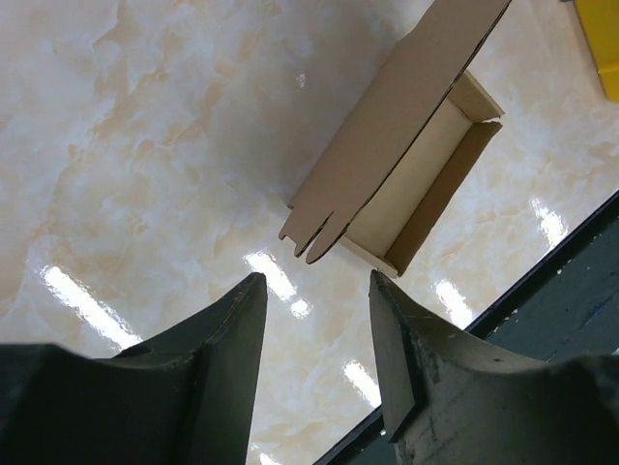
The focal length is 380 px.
In camera coordinates, the box near (362, 194) has a depth of five inches.
